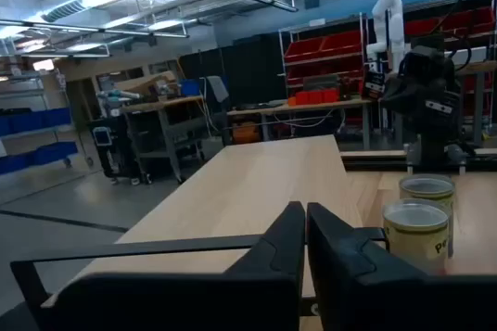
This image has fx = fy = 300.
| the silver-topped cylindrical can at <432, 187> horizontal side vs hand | right |
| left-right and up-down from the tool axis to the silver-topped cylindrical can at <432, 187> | right 7.1 inches; down 3.9 inches |
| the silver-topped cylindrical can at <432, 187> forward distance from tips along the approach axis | 9.9 inches |
